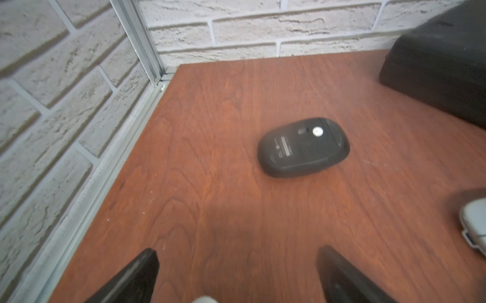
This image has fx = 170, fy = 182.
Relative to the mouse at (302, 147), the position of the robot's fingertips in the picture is lower.
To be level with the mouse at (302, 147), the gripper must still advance 4.1 in.
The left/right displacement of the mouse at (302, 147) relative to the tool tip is 2.7 in to the right.
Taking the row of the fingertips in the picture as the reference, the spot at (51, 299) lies below it.
